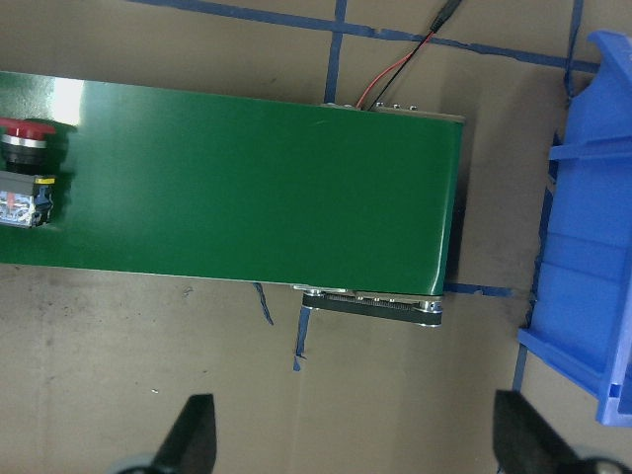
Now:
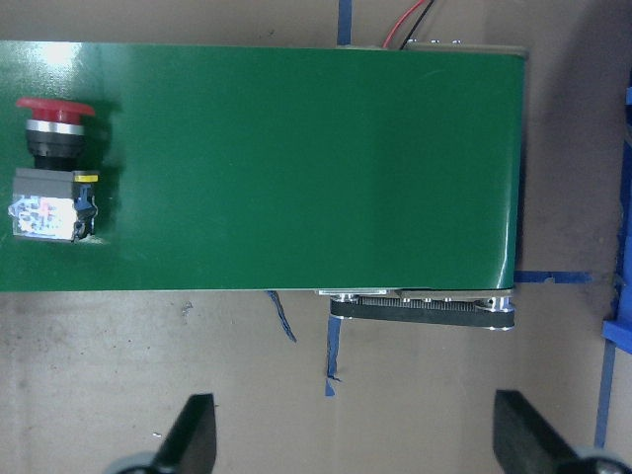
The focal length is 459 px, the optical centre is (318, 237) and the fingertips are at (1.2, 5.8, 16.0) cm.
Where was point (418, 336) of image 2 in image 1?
[370, 327]
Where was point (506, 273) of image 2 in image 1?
[437, 283]
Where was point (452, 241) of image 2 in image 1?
[397, 256]
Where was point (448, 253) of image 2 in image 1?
[394, 265]
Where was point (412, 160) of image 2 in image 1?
[369, 193]
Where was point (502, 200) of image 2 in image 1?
[438, 227]
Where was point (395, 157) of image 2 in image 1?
[356, 190]
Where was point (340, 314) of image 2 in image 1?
[309, 305]
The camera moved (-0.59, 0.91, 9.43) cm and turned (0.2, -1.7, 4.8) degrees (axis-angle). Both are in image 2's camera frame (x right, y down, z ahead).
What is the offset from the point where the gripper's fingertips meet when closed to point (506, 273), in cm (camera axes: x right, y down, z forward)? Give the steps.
Match in image 1: (437, 283)
Lens distortion: small
Without the rotation = (437, 283) rotated by (-0.2, 1.7, -4.8) degrees = (455, 274)
Parallax in x = 455 - 506 = -51 px
Pixels from centre = 455 - 318 = 137 px
Depth = (focal length · move right - pixels from centre · move ahead) / parallax = (459 · (-0.59) - 137 · 9.43) / (-51) = (-270.81 - 1291.91) / (-51) = -1562.72 / (-51) = 30.6 cm
Right of the camera = (x - centre x) · depth / focal length = (506 - 318) · 30.6 / 459 = 12.5 cm
Down from the camera = (y - centre y) · depth / focal length = (273 - 237) · 30.6 / 459 = 2.4 cm
From the fingertips = (right, down, depth) - fingertips = (12.5, 2.4, 30.6) - (1.2, 5.8, 16.0) = (11.3, -3.4, 14.6) cm
If I closed now, would that point be between the fingertips? no
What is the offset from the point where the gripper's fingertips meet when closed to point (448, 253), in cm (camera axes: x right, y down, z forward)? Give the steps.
Match in image 1: (394, 265)
Lens distortion: small
Without the rotation = (394, 265) rotated by (-0.2, 1.7, -4.8) degrees = (410, 260)
Parallax in x = 410 - 448 = -38 px
Pixels from centre = 410 - 318 = 92 px
Depth = (focal length · move right - pixels from centre · move ahead) / parallax = (459 · (-0.59) - 92 · 9.43) / (-38) = (-270.81 - 867.56) / (-38) = -1138.37 / (-38) = 30.0 cm
Right of the camera = (x - centre x) · depth / focal length = (448 - 318) · 30.0 / 459 = 8.5 cm
Down from the camera = (y - centre y) · depth / focal length = (253 - 237) · 30.0 / 459 = 1.0 cm
From the fingertips = (right, down, depth) - fingertips = (8.5, 1.0, 30.0) - (1.2, 5.8, 16.0) = (7.3, -4.8, 14.0) cm
If I closed now, would that point be between the fingertips? no
